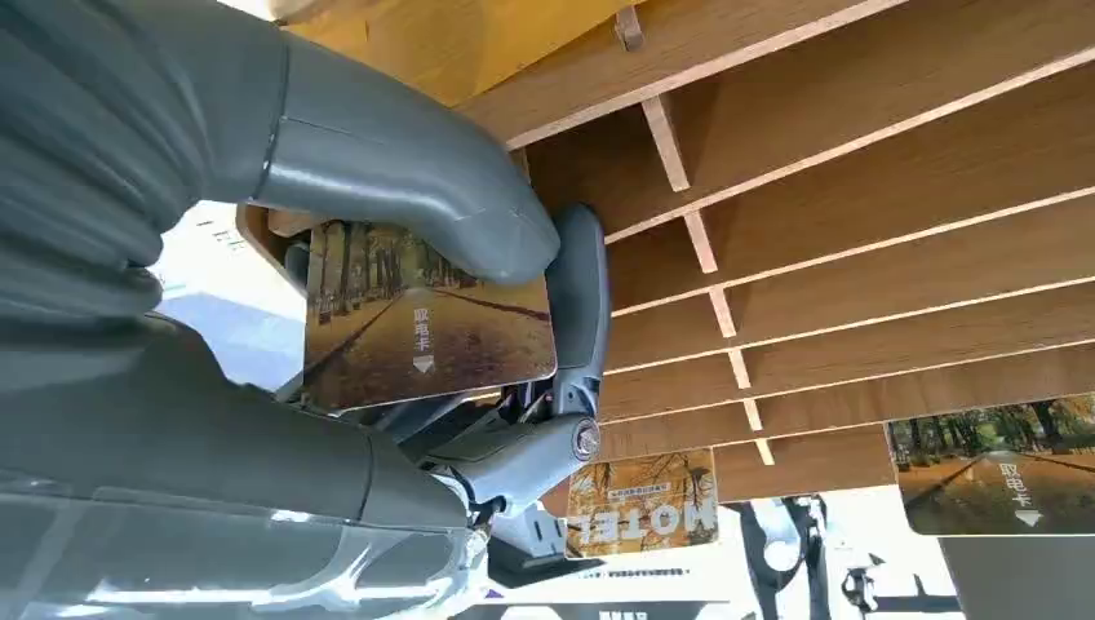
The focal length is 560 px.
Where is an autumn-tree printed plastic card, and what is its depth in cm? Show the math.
Pixel: (644, 500)
Edge pixels: (567, 512), (716, 495)
Apparent size = sqrt((716 - 567)^2 + (512 - 495)^2) = 150 px
Real size: about 5.5 cm
Distance from the camera = focal length * real size / apparent size = 560 * 5.5 / 150 = 20.5 cm
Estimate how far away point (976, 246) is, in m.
0.143
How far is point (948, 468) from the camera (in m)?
0.167
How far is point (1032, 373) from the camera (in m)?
0.170
